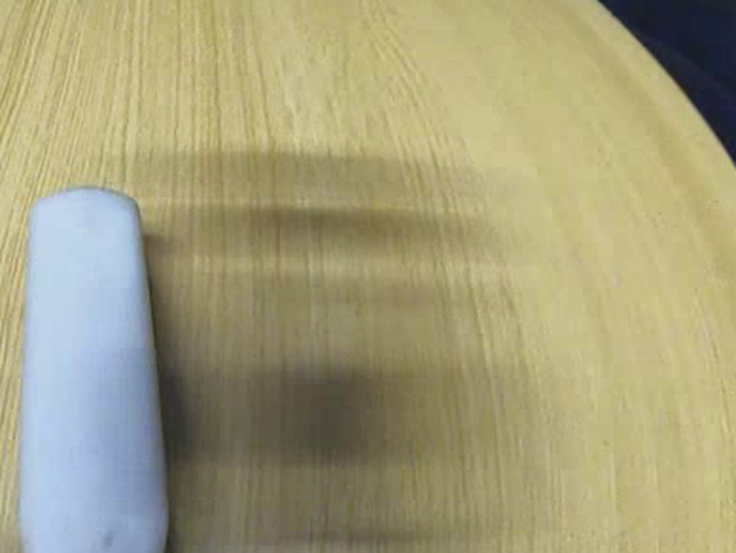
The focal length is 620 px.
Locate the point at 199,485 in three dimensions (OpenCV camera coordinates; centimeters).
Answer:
(-4.8, 7.0, 17.1)

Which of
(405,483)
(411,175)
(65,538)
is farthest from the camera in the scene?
(411,175)

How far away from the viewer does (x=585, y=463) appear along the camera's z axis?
20.7 cm

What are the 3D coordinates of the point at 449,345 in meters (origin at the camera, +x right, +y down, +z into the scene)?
(0.029, 0.025, 0.219)

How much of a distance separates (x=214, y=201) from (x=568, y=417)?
0.520 ft

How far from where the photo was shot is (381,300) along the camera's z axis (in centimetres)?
22.4

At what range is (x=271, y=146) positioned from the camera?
0.855ft

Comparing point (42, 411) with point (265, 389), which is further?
point (265, 389)

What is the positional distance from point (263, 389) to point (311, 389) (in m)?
0.015

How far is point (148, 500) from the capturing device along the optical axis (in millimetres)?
114

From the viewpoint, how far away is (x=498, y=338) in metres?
0.226

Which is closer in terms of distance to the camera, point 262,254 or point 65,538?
point 65,538

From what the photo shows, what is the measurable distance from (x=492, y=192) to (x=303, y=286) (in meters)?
0.104

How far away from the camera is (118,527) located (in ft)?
0.349

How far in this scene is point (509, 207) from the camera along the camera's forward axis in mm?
266

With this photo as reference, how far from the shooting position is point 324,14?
13.47 inches

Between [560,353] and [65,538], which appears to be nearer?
[65,538]

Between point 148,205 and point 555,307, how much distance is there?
164mm

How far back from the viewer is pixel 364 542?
0.173 m

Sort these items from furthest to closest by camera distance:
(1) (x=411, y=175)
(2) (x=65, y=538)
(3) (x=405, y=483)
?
(1) (x=411, y=175), (3) (x=405, y=483), (2) (x=65, y=538)

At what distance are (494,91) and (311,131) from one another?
0.114m

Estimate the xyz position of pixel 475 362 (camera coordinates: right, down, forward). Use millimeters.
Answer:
(39, 31, 218)

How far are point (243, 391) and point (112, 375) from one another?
0.069 m
